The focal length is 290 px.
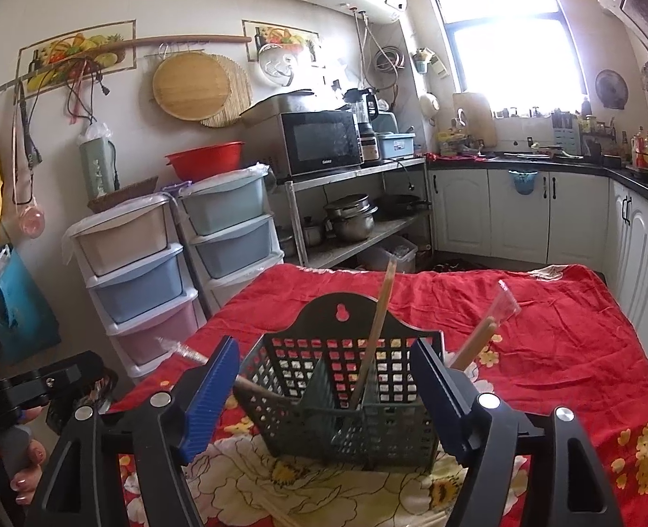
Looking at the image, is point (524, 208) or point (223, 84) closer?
point (223, 84)

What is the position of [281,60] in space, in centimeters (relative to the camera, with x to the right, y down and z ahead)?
(-22.7, -109.0, 126.5)

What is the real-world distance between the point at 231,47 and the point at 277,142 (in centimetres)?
70.0

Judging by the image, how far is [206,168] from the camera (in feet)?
2.927

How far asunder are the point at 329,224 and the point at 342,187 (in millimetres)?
438

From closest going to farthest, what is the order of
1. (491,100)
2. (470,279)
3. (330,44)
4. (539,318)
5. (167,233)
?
(539,318), (470,279), (167,233), (330,44), (491,100)

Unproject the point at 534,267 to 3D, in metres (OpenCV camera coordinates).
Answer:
(1.379, 0.022, 1.525)

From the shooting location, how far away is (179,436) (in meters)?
0.064

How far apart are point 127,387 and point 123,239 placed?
0.570 m

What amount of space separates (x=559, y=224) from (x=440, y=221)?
85.2 cm

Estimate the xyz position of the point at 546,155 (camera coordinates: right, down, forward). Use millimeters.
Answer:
(1493, -734, 1407)

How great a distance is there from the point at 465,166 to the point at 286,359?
5.874 feet

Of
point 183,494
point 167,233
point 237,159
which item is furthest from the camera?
point 237,159

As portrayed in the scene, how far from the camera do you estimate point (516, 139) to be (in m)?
1.709

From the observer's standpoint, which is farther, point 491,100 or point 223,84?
point 491,100

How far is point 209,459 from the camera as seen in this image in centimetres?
25.3

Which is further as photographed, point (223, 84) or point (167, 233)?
point (223, 84)

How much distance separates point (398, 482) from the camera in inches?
7.94

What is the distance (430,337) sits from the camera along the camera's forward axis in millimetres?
236

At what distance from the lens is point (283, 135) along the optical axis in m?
1.022

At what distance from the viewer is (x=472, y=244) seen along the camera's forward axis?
180.2 centimetres

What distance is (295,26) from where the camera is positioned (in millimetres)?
1353

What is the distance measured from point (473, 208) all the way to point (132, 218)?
6.069ft
